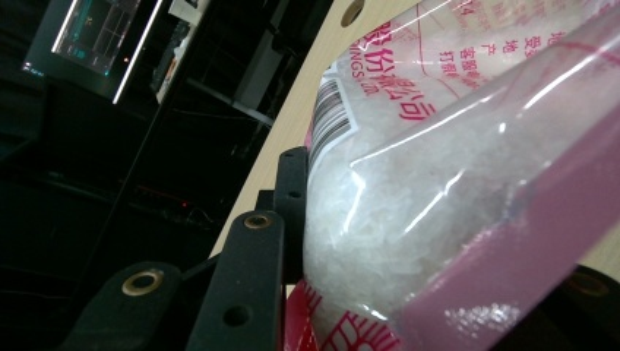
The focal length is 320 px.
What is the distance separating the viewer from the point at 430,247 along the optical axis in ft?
0.200

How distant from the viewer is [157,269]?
0.212ft

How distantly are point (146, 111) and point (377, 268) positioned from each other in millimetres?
1639

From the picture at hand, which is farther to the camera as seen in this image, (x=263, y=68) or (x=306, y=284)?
(x=263, y=68)

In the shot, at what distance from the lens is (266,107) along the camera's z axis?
67.77 inches

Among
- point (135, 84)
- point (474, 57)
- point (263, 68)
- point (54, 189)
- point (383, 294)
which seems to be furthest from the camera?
point (263, 68)

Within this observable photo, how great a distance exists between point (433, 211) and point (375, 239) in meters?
0.013

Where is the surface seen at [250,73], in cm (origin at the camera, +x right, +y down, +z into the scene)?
(-29.5, -51.9, 162.5)

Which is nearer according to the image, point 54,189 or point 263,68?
point 54,189

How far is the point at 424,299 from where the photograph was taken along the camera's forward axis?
0.200 feet

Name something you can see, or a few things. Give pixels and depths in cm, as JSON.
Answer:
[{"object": "crystals", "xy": [408, 212], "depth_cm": 6.4}]

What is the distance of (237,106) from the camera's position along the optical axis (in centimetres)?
160.7

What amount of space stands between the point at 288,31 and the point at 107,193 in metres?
1.119

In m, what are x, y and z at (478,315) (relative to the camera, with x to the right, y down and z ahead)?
(0.030, 0.025, 0.056)

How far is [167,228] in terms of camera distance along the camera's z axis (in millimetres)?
1456

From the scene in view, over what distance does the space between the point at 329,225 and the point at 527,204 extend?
0.124 ft

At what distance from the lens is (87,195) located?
4.454 feet

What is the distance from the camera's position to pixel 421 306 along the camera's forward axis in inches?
2.41
